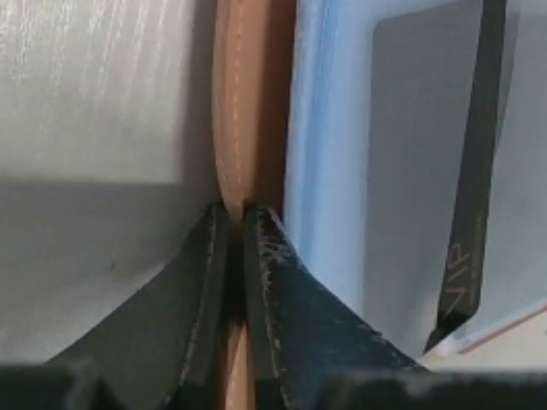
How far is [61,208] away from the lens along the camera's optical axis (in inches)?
5.06

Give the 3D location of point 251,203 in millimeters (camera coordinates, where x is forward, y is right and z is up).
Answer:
(147, -4, 0)

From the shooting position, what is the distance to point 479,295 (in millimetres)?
211

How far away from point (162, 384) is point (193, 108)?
7.7cm

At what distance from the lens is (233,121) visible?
0.141 metres

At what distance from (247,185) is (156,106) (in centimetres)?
2.2

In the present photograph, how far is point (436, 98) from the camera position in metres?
0.169

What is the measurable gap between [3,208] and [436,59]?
92 mm

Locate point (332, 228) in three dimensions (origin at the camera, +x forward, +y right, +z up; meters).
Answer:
(0.152, 0.011, -0.004)

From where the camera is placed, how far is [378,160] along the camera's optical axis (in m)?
0.158

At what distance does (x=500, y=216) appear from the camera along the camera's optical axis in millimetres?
209

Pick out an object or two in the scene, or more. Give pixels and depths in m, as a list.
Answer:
- light blue credit card (334,106): 0.143 m
- tan leather card holder (245,54): 0.138 m

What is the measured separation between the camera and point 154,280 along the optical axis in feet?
0.347

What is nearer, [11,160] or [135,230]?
[11,160]

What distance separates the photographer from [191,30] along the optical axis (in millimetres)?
136

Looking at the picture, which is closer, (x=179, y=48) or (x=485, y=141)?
(x=179, y=48)

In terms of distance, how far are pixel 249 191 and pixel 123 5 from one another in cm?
4.1
